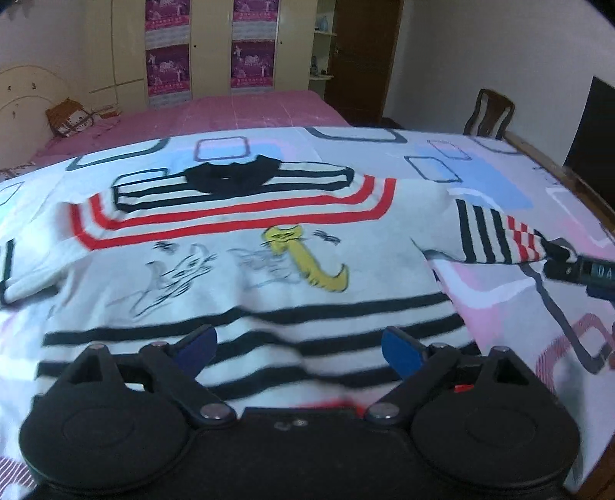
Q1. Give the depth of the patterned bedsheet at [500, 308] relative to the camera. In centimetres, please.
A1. 26.3 centimetres

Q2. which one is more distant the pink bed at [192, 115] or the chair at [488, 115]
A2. the chair

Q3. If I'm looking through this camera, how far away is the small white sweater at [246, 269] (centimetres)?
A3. 27.3 centimetres

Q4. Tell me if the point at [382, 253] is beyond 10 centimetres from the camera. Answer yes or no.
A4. yes

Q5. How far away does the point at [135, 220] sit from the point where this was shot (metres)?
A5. 0.319 metres

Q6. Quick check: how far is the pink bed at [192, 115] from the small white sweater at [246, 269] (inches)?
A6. 61.7 inches

